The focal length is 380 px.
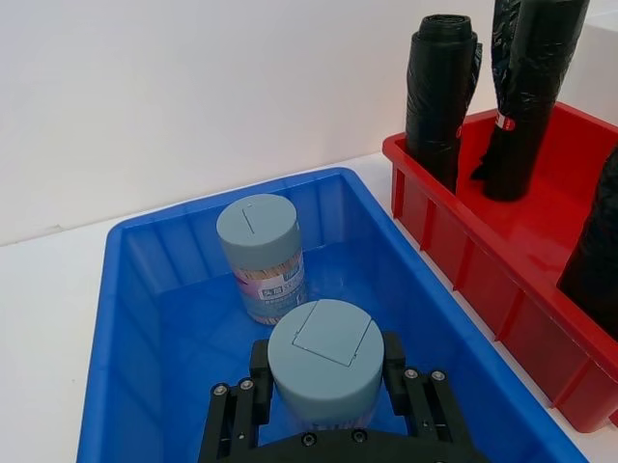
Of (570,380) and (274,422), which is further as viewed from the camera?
(274,422)

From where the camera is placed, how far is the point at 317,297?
0.281 meters

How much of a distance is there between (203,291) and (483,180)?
268mm

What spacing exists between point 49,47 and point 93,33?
1.32 inches

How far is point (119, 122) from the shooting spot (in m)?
0.331

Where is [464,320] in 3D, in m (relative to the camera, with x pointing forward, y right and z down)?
(0.175, 0.071, 0.044)

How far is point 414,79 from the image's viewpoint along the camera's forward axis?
0.834 feet

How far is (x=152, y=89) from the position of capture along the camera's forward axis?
324mm

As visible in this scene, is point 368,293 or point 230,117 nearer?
point 368,293

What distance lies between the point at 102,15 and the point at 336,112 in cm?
21.8

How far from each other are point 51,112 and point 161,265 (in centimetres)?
16.4

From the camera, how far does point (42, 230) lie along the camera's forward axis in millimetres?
364

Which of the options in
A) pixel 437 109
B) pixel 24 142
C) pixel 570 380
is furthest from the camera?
pixel 24 142

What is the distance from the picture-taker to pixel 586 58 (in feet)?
1.208

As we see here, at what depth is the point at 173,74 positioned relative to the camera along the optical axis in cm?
32.3

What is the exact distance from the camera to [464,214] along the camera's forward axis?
23.4 centimetres

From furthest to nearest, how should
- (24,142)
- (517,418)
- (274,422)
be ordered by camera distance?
(24,142)
(274,422)
(517,418)

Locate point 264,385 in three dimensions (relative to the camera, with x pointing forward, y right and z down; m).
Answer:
(0.159, -0.020, 0.067)

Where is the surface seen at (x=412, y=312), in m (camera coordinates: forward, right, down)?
(0.217, 0.058, 0.049)

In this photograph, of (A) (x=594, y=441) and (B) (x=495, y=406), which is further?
(A) (x=594, y=441)

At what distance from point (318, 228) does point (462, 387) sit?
159 mm

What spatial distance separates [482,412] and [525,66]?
238 mm

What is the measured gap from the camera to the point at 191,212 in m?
0.259
